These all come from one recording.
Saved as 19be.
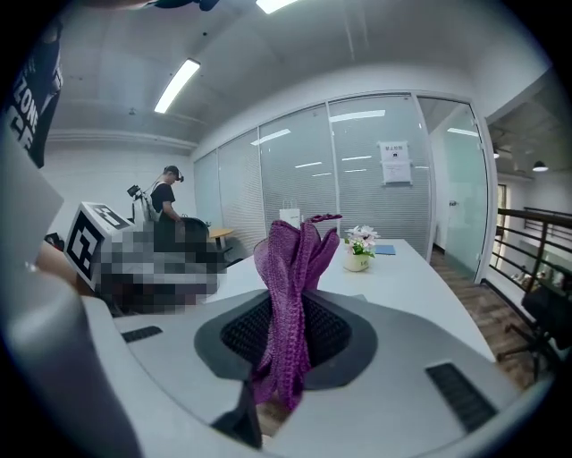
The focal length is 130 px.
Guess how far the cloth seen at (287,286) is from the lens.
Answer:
Its depth is about 0.10 m.
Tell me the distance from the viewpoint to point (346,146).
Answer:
Depth: 1.36 m.
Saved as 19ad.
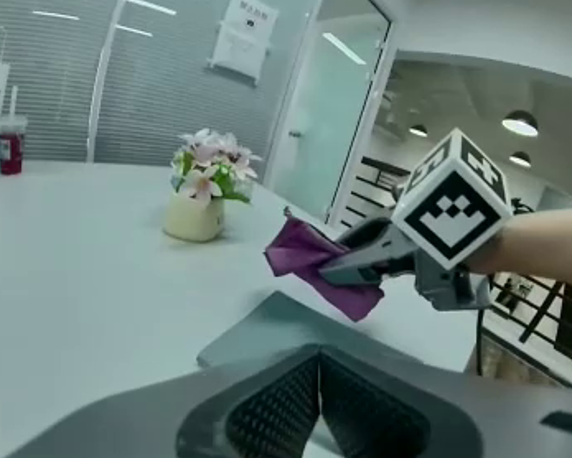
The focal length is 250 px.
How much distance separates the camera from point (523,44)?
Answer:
It's about 1.14 m away.
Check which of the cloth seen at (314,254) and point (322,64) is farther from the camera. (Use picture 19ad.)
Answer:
I'd go with point (322,64).
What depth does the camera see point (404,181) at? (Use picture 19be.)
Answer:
I'd estimate 1.13 m.
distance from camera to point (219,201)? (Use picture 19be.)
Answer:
That's 2.59 m.
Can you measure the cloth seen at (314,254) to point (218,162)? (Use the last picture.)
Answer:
That's roughly 0.22 m.
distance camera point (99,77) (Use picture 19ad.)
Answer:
Maybe 0.91 m.
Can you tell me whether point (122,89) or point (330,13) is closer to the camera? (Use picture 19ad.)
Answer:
Point (122,89) is the nearer one.
